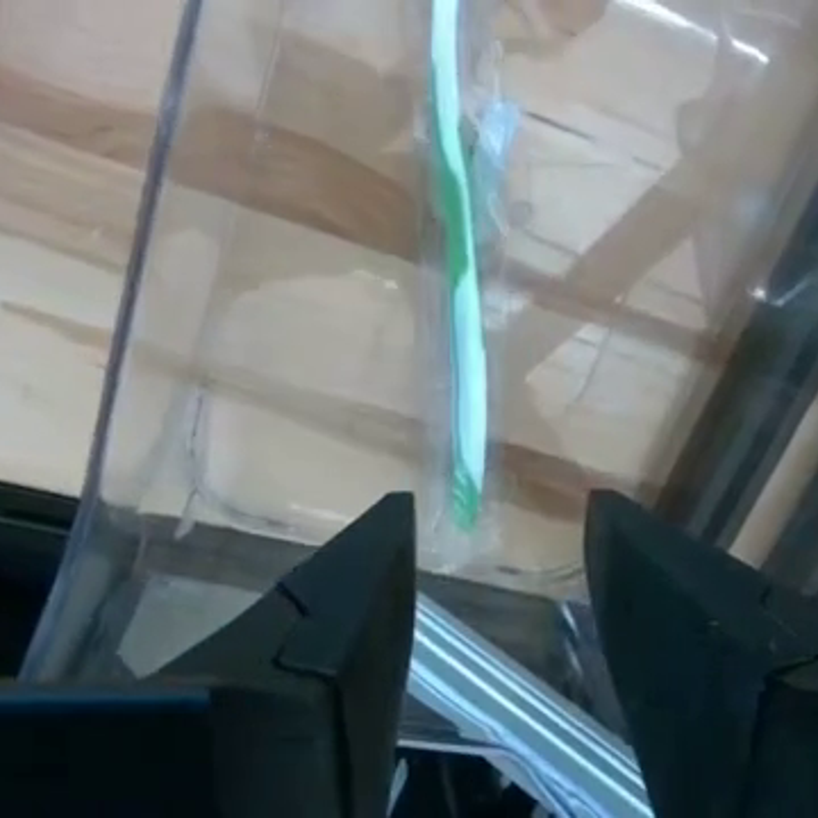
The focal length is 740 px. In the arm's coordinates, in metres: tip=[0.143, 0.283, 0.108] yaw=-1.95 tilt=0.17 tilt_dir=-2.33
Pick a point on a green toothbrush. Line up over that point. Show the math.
Green toothbrush: at (464, 319)
Spot straight below the gripper: (421, 307)
Gap right in the picture ~ 0.012 m
Gap up in the picture ~ -0.003 m
Picture right, in the arm's axes = (cos(yaw), sin(yaw)) = (cos(-1.95), sin(-1.95)) = (-0.370, -0.929)
Picture up, in the arm's axes = (-sin(yaw), cos(yaw)) = (0.929, -0.370)
Move = gap right * picture right + gap up * picture up = 0.012 * (-0.370, -0.929) + (-0.003) * (0.929, -0.370) = (-0.007, -0.010) m
Target = tip + move = (0.143, 0.283) + (-0.007, -0.010) = (0.136, 0.273) m
Length of the move = sqrt((-0.007)**2 + (-0.010)**2) = 0.012 m
Lined up before the move (within 0.02 m)? 0.012 < 0.02, so yes
